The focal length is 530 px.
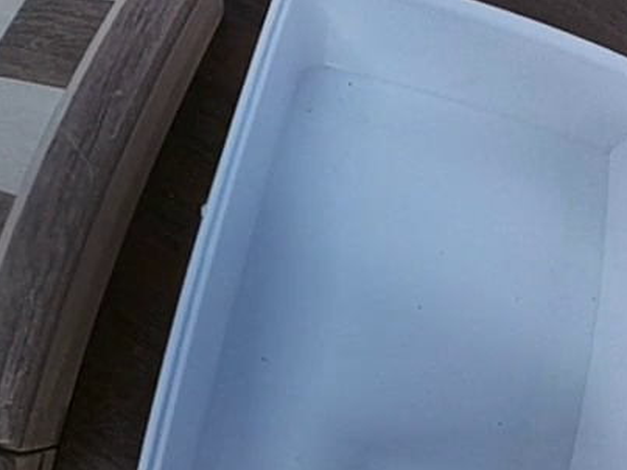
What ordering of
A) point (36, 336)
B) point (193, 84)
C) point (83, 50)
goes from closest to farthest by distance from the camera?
point (36, 336) → point (83, 50) → point (193, 84)

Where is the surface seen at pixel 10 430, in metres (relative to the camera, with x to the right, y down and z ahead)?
(-0.069, 0.043, 0.100)

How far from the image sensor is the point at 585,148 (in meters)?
0.148

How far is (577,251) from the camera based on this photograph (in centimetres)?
14.0

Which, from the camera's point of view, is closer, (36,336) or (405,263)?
(36,336)

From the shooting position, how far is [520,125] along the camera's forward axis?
148 millimetres

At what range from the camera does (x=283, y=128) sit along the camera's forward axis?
0.477 ft

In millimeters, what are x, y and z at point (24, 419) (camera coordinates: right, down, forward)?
(-66, 40, 102)

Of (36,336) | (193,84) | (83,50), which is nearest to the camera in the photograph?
(36,336)

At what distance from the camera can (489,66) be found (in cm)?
13.0

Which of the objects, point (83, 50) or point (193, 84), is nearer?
point (83, 50)

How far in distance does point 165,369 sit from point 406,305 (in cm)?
6.7

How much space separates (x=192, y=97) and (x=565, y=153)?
0.113 m

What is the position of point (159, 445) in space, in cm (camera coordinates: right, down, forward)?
(-2.8, 3.8, 8.8)

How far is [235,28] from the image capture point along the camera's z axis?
158 mm

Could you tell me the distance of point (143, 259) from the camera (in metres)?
0.137

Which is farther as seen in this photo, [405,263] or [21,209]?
[405,263]

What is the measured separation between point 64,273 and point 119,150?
0.032 meters

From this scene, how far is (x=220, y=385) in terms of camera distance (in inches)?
4.98

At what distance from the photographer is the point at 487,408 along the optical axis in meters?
0.127

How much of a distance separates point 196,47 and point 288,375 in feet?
0.312

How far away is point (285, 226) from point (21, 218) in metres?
0.067
